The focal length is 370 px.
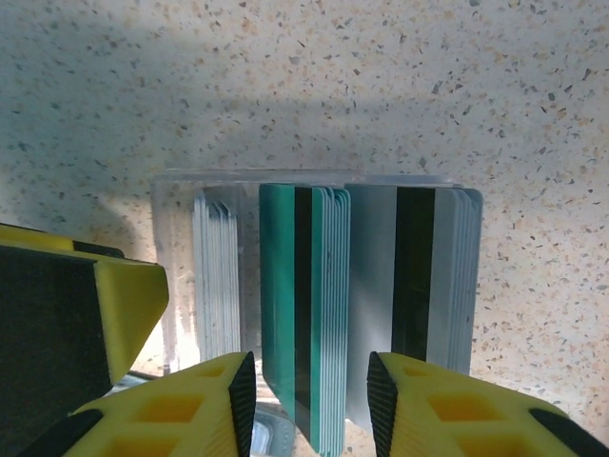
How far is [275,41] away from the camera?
0.530 feet

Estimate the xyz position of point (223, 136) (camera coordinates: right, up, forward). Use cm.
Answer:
(-3.8, 4.4, 17.0)

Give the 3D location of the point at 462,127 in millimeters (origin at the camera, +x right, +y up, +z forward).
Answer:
(68, 46, 161)

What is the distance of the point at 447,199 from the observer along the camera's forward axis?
99 mm

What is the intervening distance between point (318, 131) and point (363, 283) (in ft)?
0.249

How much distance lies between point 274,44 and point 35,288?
13.1cm

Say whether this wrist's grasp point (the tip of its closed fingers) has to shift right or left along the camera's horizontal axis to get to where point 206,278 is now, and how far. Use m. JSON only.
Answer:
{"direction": "left", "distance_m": 0.034}

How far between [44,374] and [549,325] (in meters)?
0.195

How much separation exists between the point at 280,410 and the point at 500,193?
5.82 inches

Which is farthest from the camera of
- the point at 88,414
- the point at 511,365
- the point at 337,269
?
the point at 511,365

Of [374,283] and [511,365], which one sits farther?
[511,365]

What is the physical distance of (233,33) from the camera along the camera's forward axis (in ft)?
0.533

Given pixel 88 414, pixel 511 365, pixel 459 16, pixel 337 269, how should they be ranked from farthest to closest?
pixel 511 365 > pixel 459 16 > pixel 337 269 > pixel 88 414

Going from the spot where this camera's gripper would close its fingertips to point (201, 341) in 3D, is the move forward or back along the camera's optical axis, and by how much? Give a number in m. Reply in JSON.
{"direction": "forward", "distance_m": 0.032}

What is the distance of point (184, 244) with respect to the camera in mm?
179

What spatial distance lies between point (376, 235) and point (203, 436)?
0.264 feet

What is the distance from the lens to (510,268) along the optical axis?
0.552ft

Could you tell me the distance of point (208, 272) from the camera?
0.395 feet

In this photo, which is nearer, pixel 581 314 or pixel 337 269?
pixel 337 269

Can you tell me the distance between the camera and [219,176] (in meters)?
0.173

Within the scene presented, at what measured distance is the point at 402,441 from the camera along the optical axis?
6.4 centimetres

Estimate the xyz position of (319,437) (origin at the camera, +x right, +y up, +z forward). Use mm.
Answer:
(4, -66, 119)

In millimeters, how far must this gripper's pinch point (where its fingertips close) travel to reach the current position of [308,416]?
39

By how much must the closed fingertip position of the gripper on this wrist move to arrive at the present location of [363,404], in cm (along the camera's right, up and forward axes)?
(1.9, -2.5, 3.5)

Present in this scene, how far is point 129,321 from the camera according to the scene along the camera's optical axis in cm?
10.9

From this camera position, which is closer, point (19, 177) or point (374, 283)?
point (374, 283)
